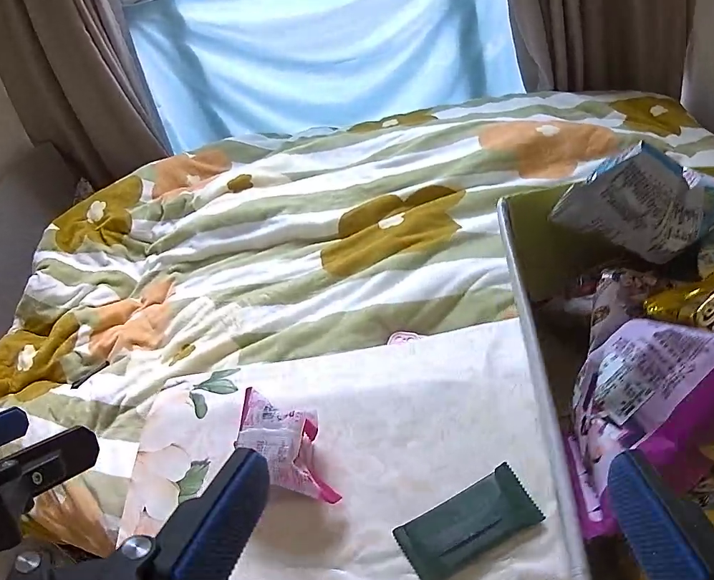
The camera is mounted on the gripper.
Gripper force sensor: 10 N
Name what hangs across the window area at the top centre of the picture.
A light blue cloth

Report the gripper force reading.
The gripper force reading is 10 N.

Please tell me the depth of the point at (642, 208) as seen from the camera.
Maybe 8.8 in.

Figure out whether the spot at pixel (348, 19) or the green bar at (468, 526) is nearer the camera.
I'd say the green bar at (468, 526).

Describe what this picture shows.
A gripper is held over a white surface with two small wrapped packets on it, beside an open box of packaged items, with a flower-patterned striped bed cover and curtains behind.

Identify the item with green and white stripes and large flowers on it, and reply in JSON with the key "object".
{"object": "bed cover"}

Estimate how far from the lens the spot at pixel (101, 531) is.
24.1 in or so.

